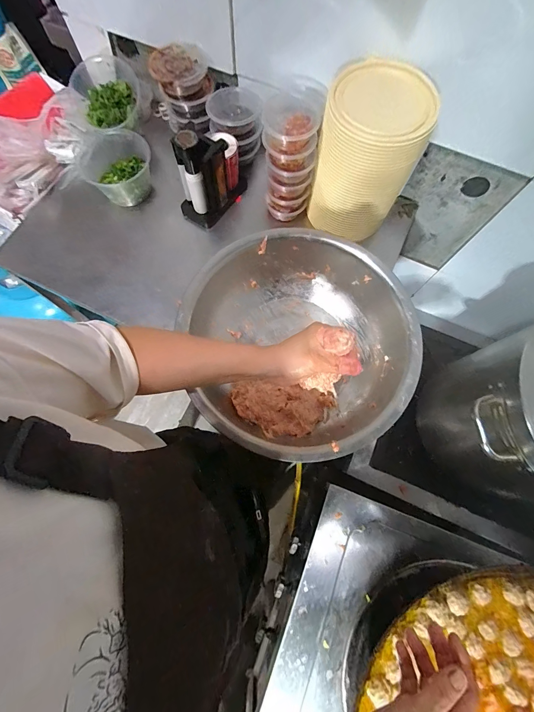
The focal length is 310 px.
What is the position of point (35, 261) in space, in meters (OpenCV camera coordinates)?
(-0.477, -0.194, 0.633)

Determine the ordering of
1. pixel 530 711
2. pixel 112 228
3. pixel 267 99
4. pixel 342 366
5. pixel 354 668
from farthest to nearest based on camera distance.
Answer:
pixel 112 228 > pixel 267 99 > pixel 354 668 > pixel 530 711 > pixel 342 366

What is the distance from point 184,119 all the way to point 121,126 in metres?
0.127

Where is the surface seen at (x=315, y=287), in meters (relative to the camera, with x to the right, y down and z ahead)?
(0.096, -0.135, 0.605)

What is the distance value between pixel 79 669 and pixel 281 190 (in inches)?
25.79

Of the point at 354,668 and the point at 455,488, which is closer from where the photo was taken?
the point at 354,668

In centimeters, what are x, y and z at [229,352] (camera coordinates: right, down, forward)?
(-4.3, -0.4, 35.7)

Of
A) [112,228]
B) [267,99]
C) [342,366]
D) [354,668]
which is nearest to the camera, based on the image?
[342,366]

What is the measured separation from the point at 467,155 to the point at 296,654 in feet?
3.088

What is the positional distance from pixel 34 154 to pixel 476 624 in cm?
117.0

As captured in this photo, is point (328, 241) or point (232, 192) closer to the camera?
point (328, 241)

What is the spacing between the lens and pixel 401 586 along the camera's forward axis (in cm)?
56.5

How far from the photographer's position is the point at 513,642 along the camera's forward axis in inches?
16.38

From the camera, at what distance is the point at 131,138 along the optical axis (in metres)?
0.637

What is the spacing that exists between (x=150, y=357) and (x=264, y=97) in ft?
1.873

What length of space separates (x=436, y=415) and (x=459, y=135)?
617mm

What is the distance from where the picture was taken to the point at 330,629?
0.537 metres

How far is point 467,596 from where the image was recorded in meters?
0.427

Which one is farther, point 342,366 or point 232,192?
point 232,192

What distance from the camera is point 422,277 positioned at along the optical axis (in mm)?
879

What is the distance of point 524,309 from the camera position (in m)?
0.797

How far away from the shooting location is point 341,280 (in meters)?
0.578

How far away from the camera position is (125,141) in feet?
2.111
